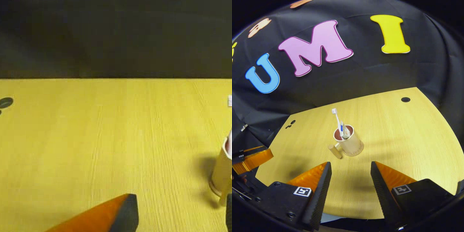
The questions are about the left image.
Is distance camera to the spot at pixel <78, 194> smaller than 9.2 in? nope
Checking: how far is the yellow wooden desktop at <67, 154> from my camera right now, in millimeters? 483
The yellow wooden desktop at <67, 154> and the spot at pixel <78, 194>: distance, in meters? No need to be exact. 0.11
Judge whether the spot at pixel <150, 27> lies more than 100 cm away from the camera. nope
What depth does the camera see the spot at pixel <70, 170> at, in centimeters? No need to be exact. 45
